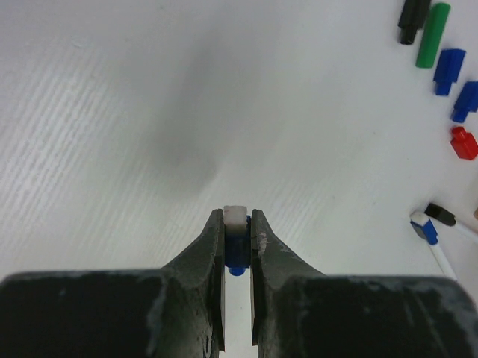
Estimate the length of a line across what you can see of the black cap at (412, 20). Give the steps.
Physical size ≈ 1.6 cm
Edge pixels: (400, 16), (423, 24)
Size in pixels = √((423 − 400)² + (24 − 16)²) = 24 px
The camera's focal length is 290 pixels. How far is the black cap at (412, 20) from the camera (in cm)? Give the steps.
Depth = focal length × physical size ÷ size in pixels = 290 × 1.6 ÷ 24 = 19.3 cm
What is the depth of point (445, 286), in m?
0.03
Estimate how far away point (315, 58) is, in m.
0.19
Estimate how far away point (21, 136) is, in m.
0.14
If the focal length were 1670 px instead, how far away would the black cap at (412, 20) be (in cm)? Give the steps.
Depth = focal length × physical size ÷ size in pixels = 1670 × 1.6 ÷ 24 = 111.3 cm
